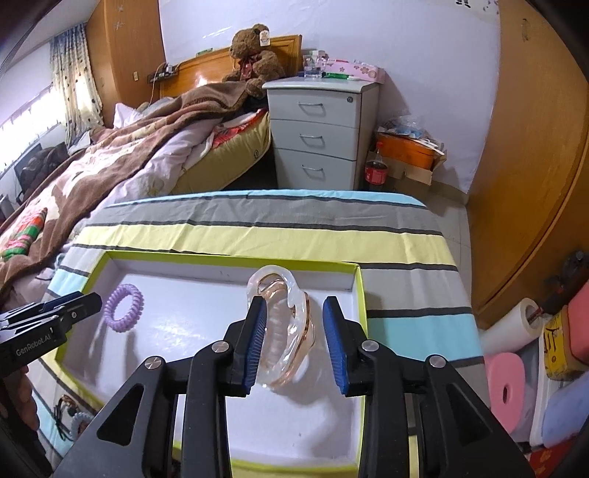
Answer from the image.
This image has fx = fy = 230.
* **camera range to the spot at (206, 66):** 1.175 metres
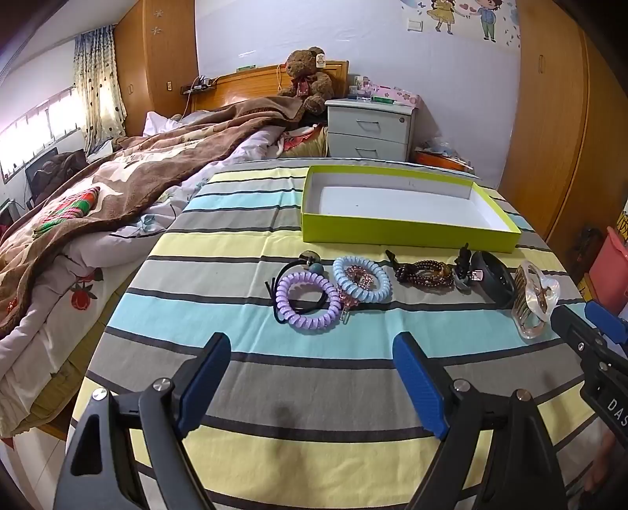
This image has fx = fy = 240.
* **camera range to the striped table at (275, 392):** 0.141 metres
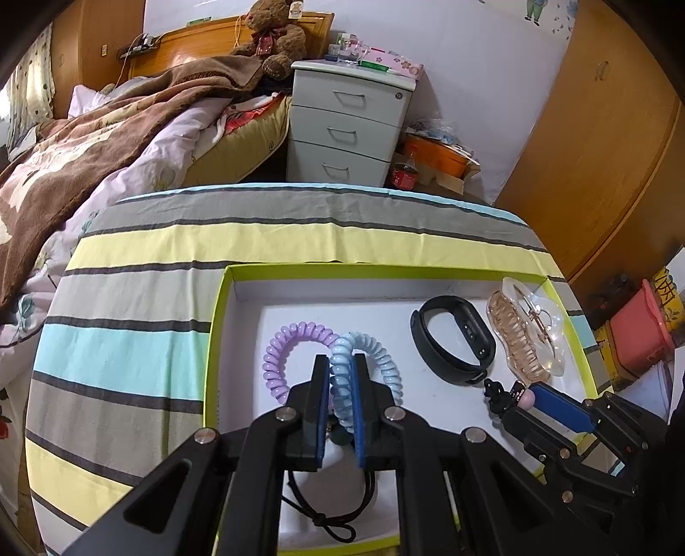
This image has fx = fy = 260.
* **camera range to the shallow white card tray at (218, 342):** 0.124 metres
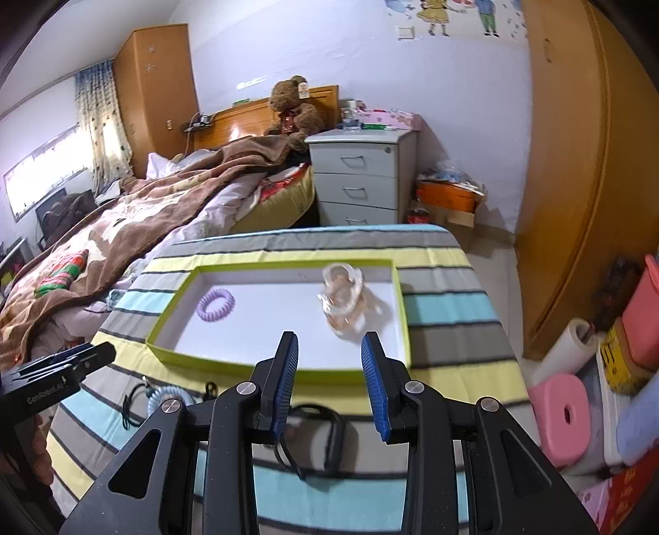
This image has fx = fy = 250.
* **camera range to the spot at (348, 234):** 0.424 metres
